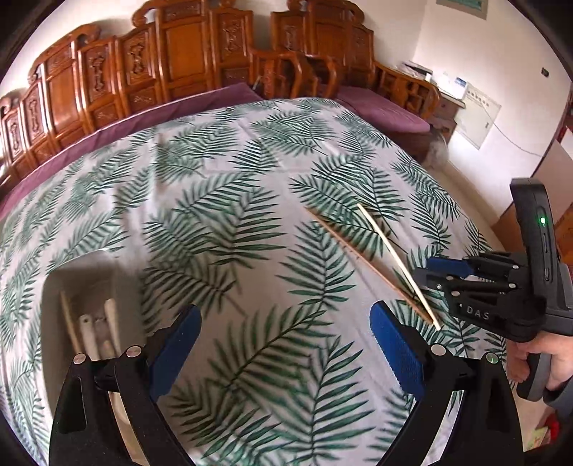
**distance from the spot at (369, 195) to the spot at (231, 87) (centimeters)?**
96.2

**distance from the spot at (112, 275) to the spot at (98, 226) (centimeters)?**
12.1

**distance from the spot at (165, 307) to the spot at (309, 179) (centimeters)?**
25.0

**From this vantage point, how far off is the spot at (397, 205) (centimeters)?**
30.0

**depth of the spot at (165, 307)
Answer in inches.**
7.5

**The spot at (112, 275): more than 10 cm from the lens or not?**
yep

